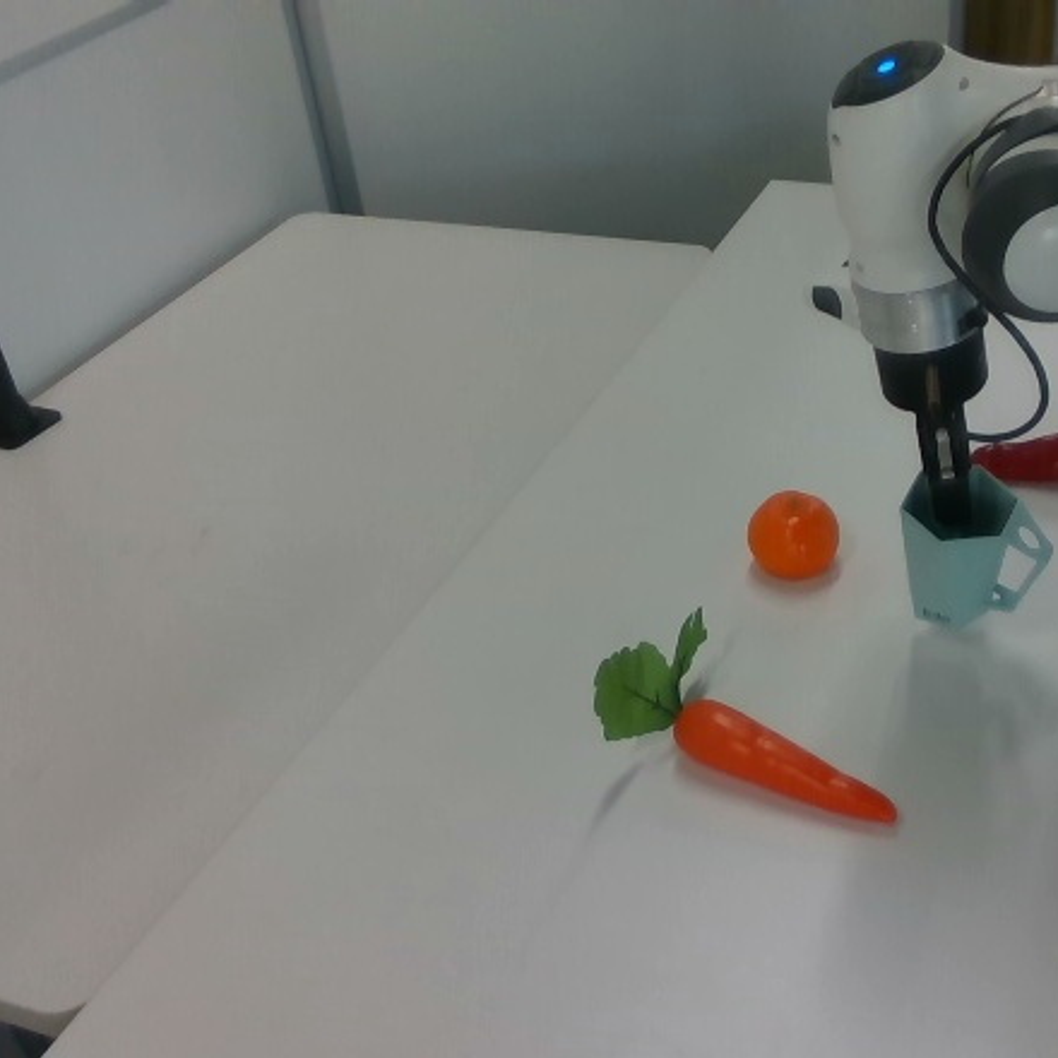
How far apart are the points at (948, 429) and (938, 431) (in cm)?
0.7
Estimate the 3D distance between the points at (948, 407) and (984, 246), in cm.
18.3
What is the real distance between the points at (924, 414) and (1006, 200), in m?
0.214
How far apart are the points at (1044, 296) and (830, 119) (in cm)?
17.8
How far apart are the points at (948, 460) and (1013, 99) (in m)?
0.245
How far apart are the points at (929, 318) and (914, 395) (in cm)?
6.6
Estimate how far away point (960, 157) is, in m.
0.884
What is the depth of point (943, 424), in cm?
99.9
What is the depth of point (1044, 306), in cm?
82.9
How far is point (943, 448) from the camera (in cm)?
100.7
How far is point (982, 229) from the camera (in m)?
0.820
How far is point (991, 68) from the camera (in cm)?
87.5
